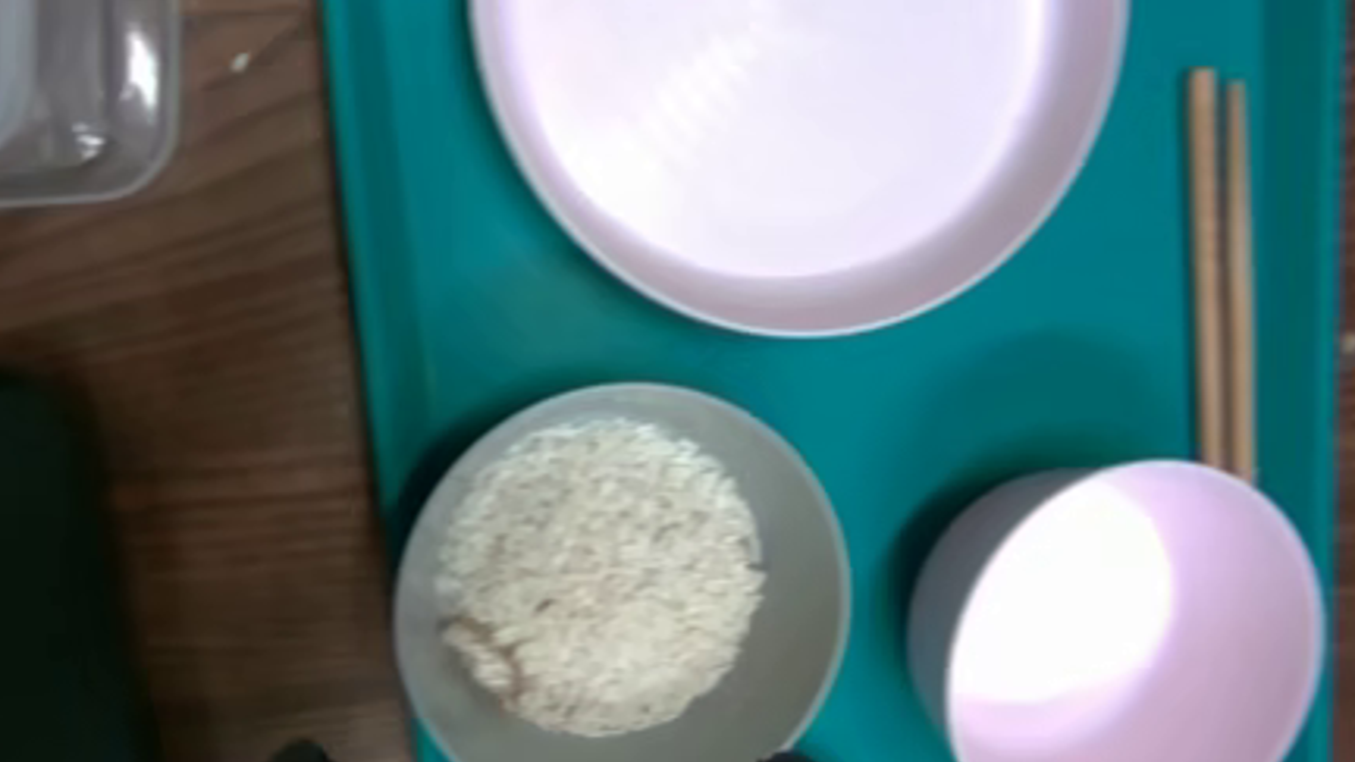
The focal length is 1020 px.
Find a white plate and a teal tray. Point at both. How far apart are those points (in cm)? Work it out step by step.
White plate: pixel (804, 42), depth ~ 29.5 cm
Teal tray: pixel (1033, 381), depth ~ 32.4 cm
Difference in the image plane ~ 12.6 cm
Depth difference = 32.4 - 29.5 = 2.9 cm
Straight-line distance = sqrt(difference in the image plane**2 + depth difference**2) = sqrt(12.6**2 + 2.9**2) = 12.9 cm
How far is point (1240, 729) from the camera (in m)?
0.309
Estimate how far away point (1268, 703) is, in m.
0.306
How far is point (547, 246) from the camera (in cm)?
29.5
